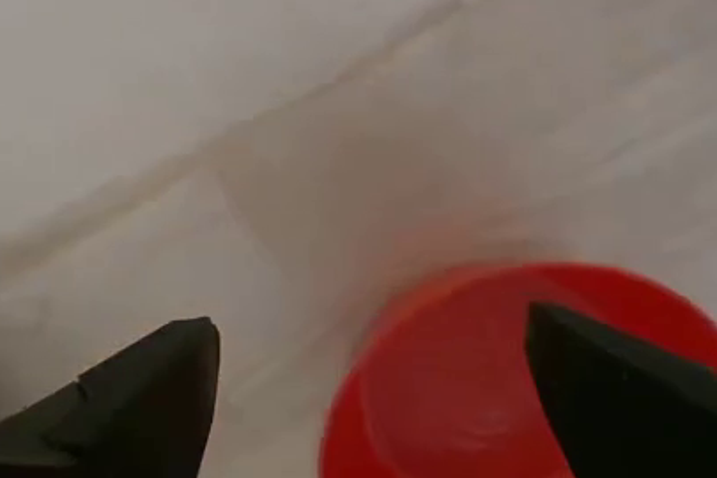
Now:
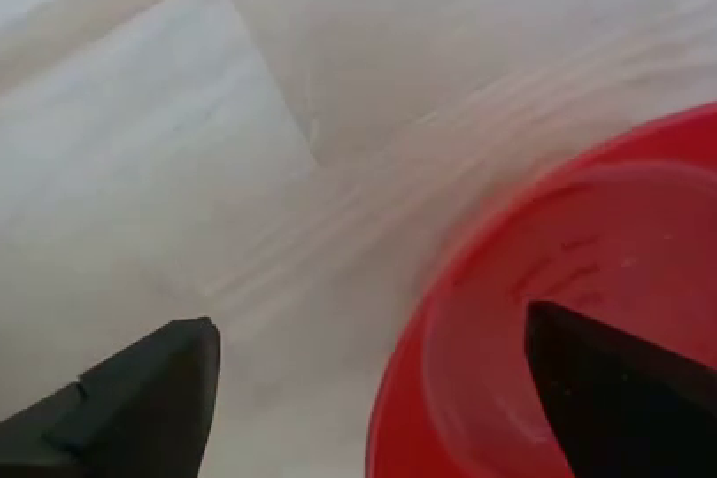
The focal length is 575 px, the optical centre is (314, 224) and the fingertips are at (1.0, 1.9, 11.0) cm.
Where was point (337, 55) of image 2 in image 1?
[290, 216]
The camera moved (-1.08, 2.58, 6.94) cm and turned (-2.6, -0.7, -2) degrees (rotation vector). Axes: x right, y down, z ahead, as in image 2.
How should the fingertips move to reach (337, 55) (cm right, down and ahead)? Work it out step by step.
Same point in image 1: (290, 216)
Lens distortion: small
Corrected for the turn = (290, 216) rotated by (2.6, 0.7, 2) degrees = (298, 189)
Parallax in y = 189 − 55 = 134 px
Pixels from centre = 189 − 224 = -35 px
Depth = (focal length × move down − pixels from centre × move ahead) / parallax = (575 × 2.58 − (-35) × 6.94) / 134 = (1483.5 − (-242.9)) / 134 = 1726.4 / 134 = 12.9 cm
Right of the camera = (x − centre x) × depth / focal length = (337 − 314) × 12.9 / 575 = 0.5 cm
Down from the camera = (y − centre y) × depth / focal length = (55 − 224) × 12.9 / 575 = -3.8 cm
From the fingertips = (right, down, depth) − fingertips = (0.5, -3.8, 12.9) − (1.0, 1.9, 11.0) = (-0.5, -5.7, 1.9) cm
Between the fingers? no
